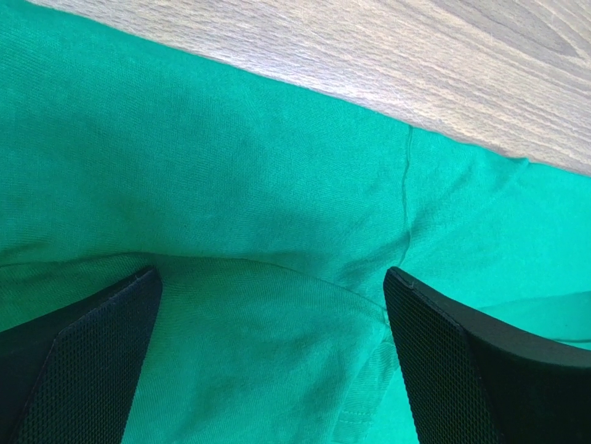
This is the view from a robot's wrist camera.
[INFO] spatial distance pixel (x=535, y=295) to pixel (x=526, y=384) (metres): 0.271
[INFO] depth reading for pixel (x=535, y=295) (metres): 0.293
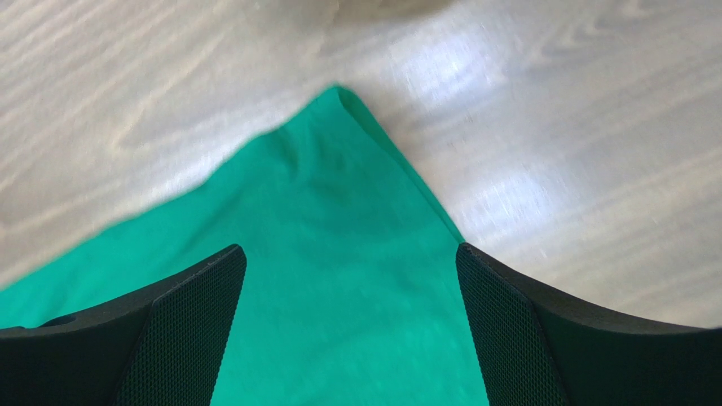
[INFO] spatial distance pixel (x=76, y=268) to pixel (x=24, y=238) (metres): 0.039
[INFO] depth reading for pixel (x=678, y=67) (metres): 0.191
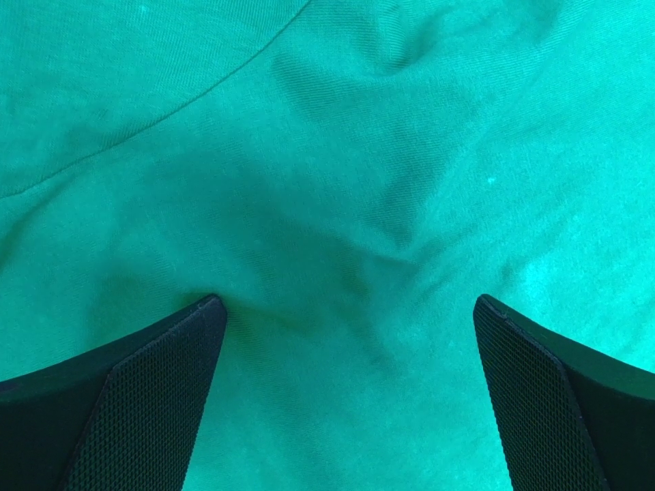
[INFO] spatial distance pixel (x=452, y=432) to pixel (x=156, y=367) (metres): 0.136
[INFO] depth reading for pixel (x=491, y=183) (metres): 0.166
